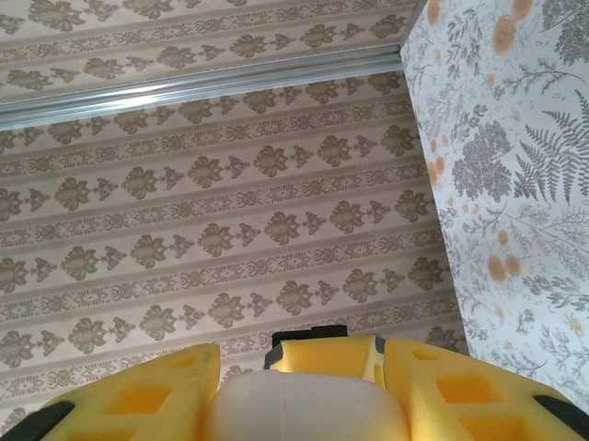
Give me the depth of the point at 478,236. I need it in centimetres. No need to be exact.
55 cm

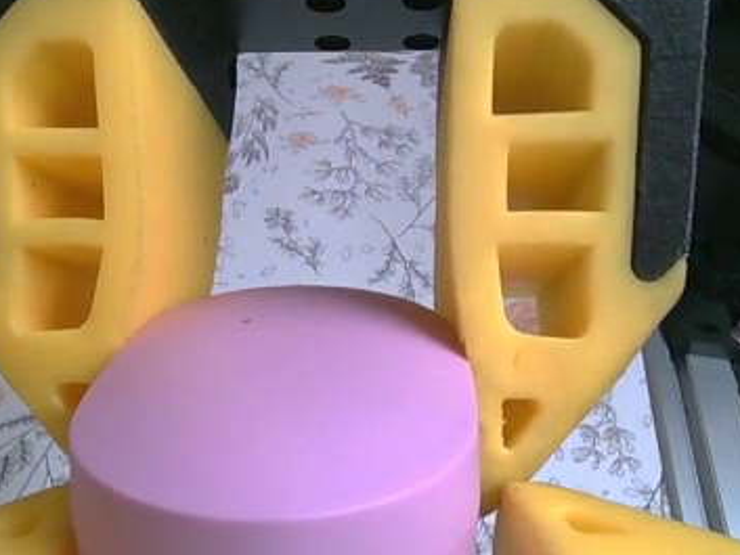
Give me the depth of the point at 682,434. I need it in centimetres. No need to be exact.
40 cm

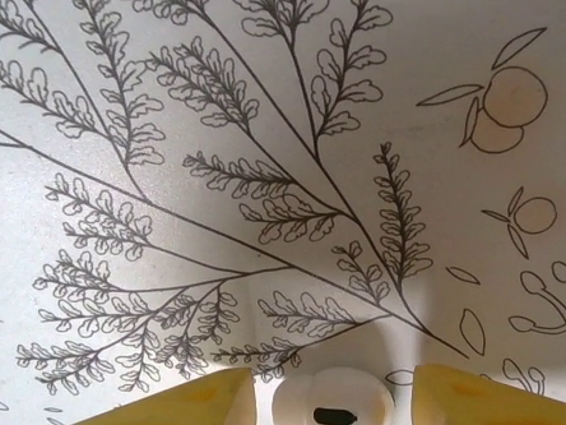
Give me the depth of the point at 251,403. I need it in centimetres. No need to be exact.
9 cm

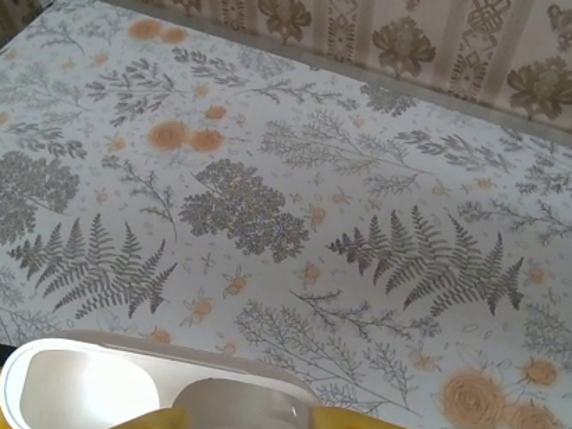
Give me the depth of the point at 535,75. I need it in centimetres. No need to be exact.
54 cm

